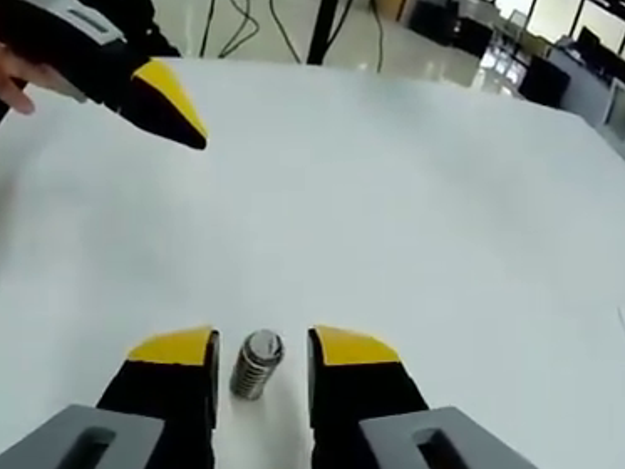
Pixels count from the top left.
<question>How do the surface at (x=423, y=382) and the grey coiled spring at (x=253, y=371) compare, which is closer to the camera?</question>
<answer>The grey coiled spring at (x=253, y=371)</answer>
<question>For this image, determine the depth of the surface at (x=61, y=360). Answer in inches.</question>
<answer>5.3 in</answer>
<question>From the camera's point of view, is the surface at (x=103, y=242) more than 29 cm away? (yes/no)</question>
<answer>No</answer>
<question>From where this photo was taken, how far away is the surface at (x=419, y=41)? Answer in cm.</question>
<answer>394.2 cm</answer>
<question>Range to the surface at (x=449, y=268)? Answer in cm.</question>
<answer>25.3 cm</answer>
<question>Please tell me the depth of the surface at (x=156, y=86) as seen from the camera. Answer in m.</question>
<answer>0.138 m</answer>
